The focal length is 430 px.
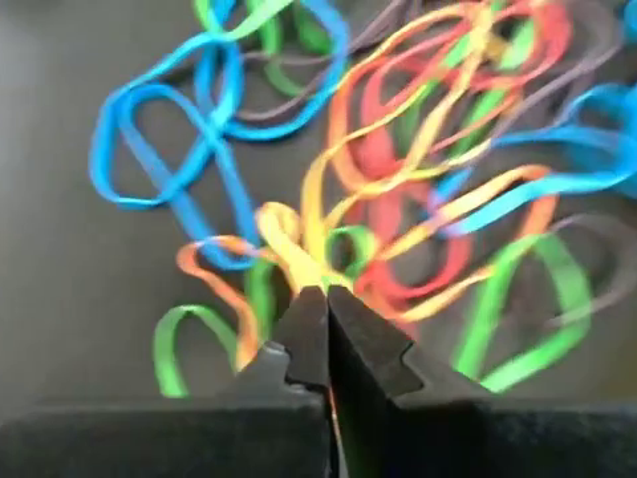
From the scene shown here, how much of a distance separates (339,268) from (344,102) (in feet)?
0.194

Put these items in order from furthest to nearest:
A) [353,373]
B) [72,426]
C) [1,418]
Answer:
[1,418] > [353,373] > [72,426]

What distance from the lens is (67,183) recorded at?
15.3 cm

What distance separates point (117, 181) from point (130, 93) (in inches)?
1.27

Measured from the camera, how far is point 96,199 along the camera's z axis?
15.4 cm

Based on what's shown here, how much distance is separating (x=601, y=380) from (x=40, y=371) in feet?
0.695

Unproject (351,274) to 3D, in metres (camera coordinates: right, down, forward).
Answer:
(0.011, 0.012, 0.156)

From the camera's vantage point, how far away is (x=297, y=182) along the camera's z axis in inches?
6.32

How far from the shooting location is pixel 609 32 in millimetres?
171

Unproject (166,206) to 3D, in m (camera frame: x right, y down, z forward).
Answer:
(-0.057, -0.012, 0.156)

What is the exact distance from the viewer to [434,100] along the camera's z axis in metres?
0.158

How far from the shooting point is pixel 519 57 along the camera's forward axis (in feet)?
0.509

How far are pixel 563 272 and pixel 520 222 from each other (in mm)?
26

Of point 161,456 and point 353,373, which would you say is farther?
point 353,373

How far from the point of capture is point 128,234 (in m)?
0.155

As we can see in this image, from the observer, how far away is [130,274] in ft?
0.509

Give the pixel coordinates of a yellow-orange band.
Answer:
(285, 239)

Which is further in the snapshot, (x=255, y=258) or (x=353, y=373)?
(x=255, y=258)
